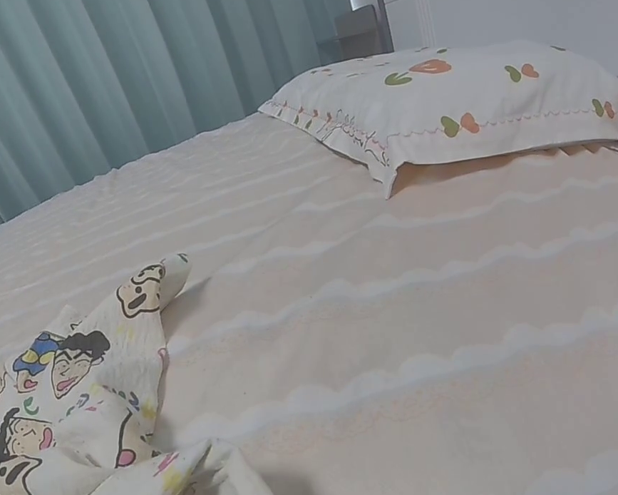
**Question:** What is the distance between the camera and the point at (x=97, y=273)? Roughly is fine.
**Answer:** Approximately 37 centimetres.

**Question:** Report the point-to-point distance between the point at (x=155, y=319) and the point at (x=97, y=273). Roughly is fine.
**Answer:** approx 20 centimetres

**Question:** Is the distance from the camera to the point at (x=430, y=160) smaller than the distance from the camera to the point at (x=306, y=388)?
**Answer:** No

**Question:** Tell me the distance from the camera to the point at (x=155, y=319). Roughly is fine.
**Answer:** About 23 centimetres.

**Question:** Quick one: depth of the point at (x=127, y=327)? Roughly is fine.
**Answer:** It's 22 centimetres away.

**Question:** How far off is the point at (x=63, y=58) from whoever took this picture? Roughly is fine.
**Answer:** Its depth is about 120 centimetres.

